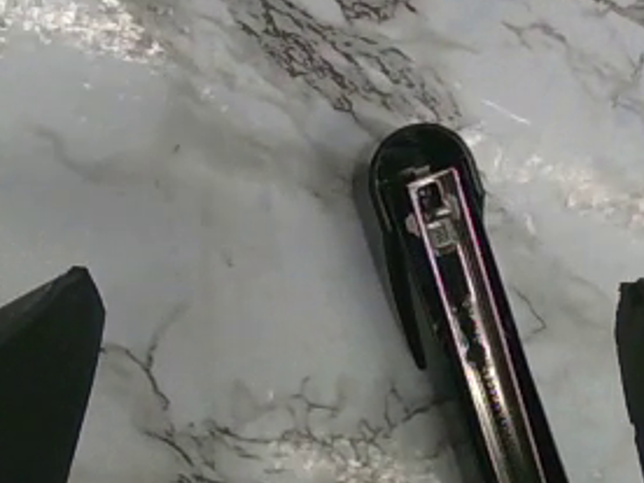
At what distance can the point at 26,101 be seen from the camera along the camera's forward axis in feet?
0.740

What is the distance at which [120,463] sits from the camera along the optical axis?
243 mm

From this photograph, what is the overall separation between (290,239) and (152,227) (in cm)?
3.6

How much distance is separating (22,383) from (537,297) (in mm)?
171

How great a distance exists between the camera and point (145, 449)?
0.801 ft

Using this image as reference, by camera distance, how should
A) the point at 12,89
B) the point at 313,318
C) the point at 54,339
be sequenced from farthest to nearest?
1. the point at 313,318
2. the point at 12,89
3. the point at 54,339

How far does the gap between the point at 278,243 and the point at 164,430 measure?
5.7 centimetres

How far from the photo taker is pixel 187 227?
23.8cm

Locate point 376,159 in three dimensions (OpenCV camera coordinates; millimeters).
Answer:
(14, -20, 226)

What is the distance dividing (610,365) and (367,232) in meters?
0.086

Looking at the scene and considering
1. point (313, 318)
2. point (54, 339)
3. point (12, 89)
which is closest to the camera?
point (54, 339)

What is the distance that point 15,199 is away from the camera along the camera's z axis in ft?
0.750

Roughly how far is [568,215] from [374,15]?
0.080m

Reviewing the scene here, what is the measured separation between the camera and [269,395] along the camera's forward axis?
0.817 feet

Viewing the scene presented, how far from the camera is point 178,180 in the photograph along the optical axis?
0.236m

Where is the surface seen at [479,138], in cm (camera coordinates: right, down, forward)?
(4.4, -2.9, 25.0)

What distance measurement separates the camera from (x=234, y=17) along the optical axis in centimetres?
23.3

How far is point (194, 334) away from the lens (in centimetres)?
24.2

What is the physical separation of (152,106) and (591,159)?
0.405ft

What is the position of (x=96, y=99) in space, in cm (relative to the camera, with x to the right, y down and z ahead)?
(-5.5, -3.5, 22.9)

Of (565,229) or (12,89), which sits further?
(565,229)
